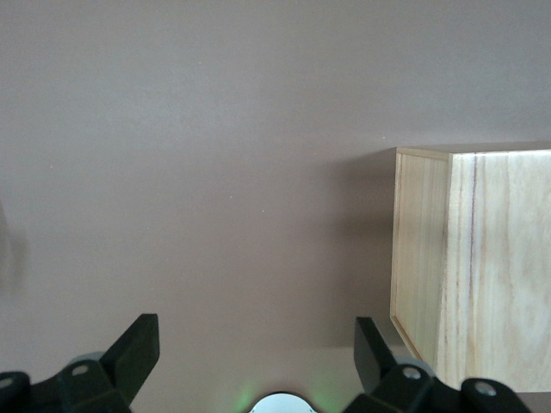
[request] Which has the larger depth value, the surface at 44,249 or the surface at 424,313? Use a full sentence.
[reply] Of the two, the surface at 44,249 and the surface at 424,313, the farther is the surface at 44,249.
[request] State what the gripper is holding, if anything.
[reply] Nothing
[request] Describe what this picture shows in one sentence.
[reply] A wrist camera view shows two black gripper fingers at the bottom edge, a pale wooden box on the right, and a plain greyish surface with a rounded white object partly visible at the bottom.
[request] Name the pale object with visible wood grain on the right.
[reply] A wooden box
[request] Depth reading at the surface at 161,177 in millimetres? A rough figure will do. Use a full sentence.
[reply] The range from the camera to the surface at 161,177 is 625 millimeters.
[request] What depth does the camera see the box at 473,292 at in millimetres? A rough figure will do. Use a full sentence.
[reply] The box at 473,292 lies at roughly 441 millimeters from the camera.
[request] Can you tell me which is farther away, the surface at 292,286 or the surface at 380,37? Use a full sentence.
[reply] When the surface at 292,286 and the surface at 380,37 are compared by camera distance, the farther is the surface at 292,286.
